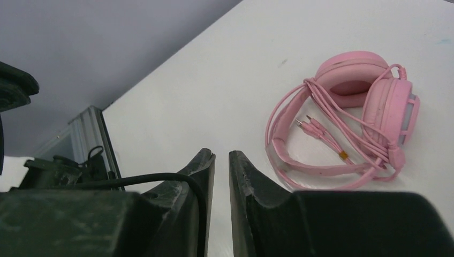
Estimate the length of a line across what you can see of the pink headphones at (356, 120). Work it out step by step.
True span: about 21.7 cm
Opposite edges: (269, 120), (415, 120)
Span in the image = 415 - 269 = 146 px
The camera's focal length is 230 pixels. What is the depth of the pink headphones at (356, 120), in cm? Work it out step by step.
Depth = focal length * true span / span in the image = 230 * 21.7 / 146 = 34.2 cm
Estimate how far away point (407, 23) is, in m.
0.415
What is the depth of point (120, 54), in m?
0.615
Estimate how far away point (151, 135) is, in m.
0.530
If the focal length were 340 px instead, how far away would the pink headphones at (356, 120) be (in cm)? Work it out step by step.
Depth = focal length * true span / span in the image = 340 * 21.7 / 146 = 50.5 cm
